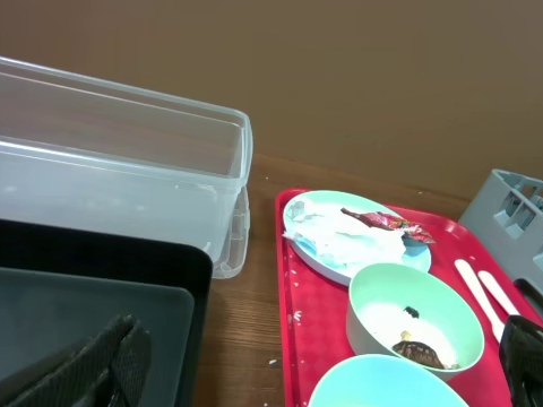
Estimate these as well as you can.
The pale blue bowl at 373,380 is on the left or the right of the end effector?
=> right
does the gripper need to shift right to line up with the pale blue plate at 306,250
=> no
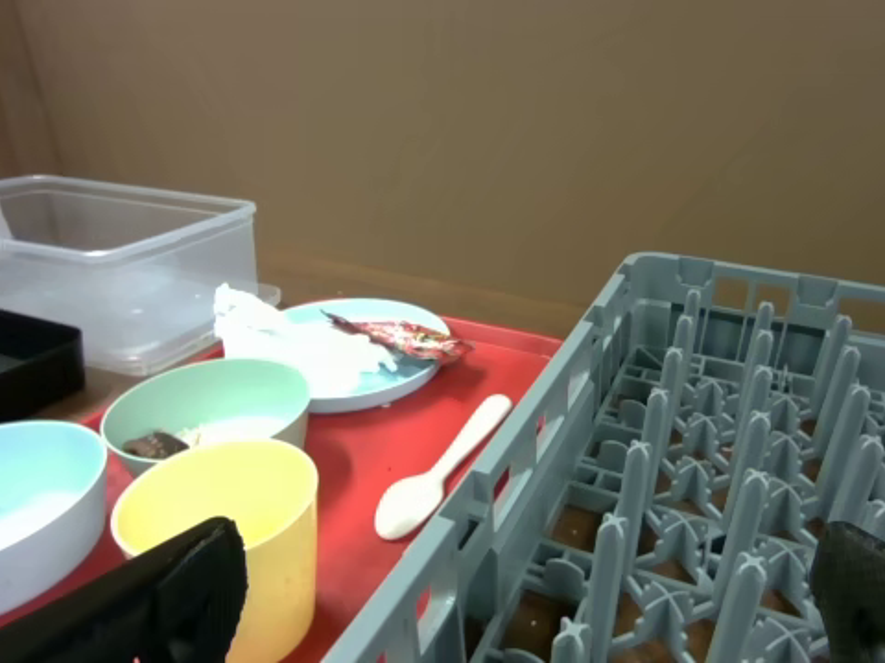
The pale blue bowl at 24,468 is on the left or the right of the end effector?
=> left
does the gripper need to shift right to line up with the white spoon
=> no
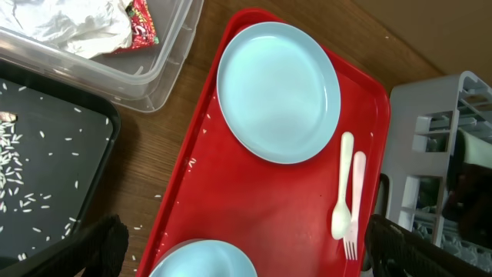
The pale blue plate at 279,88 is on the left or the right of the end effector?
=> right
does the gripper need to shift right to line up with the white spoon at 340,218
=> yes
